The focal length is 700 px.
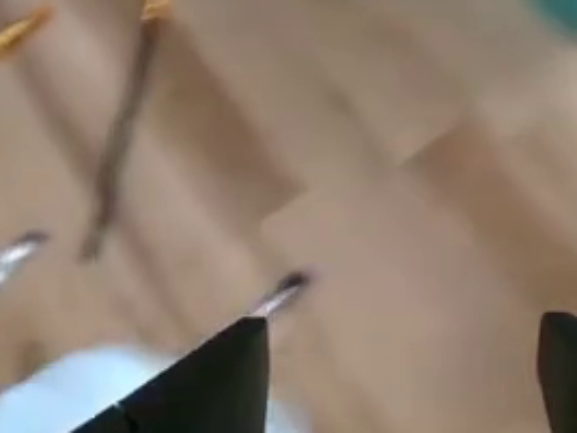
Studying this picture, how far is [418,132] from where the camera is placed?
0.323 metres

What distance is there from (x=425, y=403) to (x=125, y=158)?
188 millimetres

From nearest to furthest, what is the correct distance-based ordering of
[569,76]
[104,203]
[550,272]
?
[550,272] → [569,76] → [104,203]

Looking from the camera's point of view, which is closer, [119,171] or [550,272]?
[550,272]

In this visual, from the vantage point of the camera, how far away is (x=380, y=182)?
1.051 ft

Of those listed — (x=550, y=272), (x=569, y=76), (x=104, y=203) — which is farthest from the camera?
(x=104, y=203)

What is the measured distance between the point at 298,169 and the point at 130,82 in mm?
105

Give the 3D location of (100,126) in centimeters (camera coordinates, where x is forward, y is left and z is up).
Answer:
(36.6, 9.5, 4.6)

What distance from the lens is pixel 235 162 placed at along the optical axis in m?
0.341

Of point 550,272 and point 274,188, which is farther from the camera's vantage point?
point 274,188

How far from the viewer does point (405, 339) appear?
0.971 feet

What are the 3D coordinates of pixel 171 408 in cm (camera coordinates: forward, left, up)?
(7.4, 1.2, -2.0)

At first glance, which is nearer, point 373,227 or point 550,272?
point 550,272

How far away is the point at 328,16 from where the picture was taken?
354mm

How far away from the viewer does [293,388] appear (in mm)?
301

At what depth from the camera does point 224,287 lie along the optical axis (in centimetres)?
32.3

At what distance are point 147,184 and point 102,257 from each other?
4.1cm

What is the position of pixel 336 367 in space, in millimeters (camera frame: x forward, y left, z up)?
(300, -22, -65)

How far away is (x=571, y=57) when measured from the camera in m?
0.316

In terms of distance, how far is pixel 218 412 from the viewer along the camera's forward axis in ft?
0.254

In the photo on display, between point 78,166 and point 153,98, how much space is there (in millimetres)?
51

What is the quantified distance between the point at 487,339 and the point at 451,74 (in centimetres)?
12.6

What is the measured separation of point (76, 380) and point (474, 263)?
186 mm
